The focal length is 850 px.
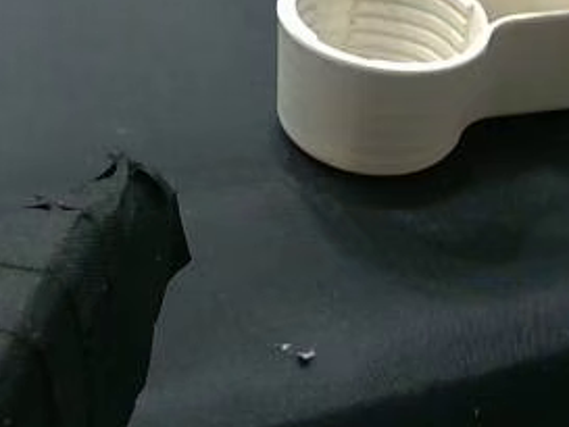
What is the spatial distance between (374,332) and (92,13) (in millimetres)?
143

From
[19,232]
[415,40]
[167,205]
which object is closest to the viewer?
[19,232]

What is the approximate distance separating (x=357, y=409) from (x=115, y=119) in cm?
10.3

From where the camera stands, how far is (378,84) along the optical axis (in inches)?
7.87

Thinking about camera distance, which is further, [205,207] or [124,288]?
[205,207]

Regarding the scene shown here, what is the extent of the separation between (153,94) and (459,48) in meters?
0.085

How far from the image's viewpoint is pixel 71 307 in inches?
3.05

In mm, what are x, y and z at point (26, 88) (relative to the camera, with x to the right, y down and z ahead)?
(-68, -34, 236)

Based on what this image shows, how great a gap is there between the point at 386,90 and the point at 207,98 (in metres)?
0.060

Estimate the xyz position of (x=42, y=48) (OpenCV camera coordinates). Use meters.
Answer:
(-0.069, -0.048, 0.251)

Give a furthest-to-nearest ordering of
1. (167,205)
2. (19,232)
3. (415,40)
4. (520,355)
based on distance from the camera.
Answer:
(415,40) → (520,355) → (167,205) → (19,232)

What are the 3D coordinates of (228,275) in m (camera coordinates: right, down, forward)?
(-0.012, 0.013, 0.193)

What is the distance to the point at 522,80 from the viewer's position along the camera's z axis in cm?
23.4

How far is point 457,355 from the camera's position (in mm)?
181

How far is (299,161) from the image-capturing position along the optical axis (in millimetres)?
223

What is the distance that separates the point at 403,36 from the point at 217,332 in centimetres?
10.0

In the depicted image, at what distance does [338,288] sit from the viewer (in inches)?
7.56

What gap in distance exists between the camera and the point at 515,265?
200 millimetres

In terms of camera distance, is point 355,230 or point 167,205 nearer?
point 167,205

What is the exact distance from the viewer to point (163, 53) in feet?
0.833

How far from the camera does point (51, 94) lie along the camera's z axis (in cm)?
23.5
